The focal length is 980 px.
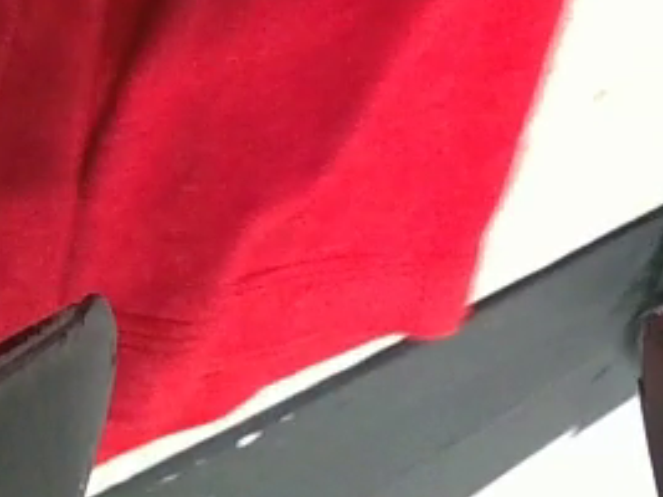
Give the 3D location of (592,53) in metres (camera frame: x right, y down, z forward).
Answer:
(0.077, -0.058, 0.281)

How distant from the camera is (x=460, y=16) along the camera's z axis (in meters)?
0.23

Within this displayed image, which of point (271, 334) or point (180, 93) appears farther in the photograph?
point (271, 334)

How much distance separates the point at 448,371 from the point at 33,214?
18.9cm

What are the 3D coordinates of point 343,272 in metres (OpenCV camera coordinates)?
(0.004, 0.006, 0.257)

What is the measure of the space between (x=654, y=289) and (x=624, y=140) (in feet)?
0.34

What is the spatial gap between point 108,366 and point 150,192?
0.177 ft

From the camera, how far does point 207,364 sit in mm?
242

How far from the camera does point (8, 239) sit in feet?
0.59

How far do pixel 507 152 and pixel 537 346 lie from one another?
13.1cm

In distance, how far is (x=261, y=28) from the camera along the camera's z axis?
190mm

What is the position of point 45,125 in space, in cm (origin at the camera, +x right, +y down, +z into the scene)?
(-4.9, -2.1, 17.0)

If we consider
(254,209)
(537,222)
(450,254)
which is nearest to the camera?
(254,209)

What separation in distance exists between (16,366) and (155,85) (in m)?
0.07

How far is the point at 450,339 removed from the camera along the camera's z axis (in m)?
0.33

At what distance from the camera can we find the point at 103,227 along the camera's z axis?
7.67 inches

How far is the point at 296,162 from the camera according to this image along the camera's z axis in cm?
21.1

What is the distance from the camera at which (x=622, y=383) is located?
1.514 ft

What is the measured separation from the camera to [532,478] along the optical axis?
17.92 inches

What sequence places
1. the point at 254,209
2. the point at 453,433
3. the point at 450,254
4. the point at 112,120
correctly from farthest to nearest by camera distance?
the point at 453,433
the point at 450,254
the point at 254,209
the point at 112,120

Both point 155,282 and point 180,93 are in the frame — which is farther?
point 155,282

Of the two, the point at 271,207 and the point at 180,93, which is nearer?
the point at 180,93

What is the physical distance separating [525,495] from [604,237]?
15.4 centimetres
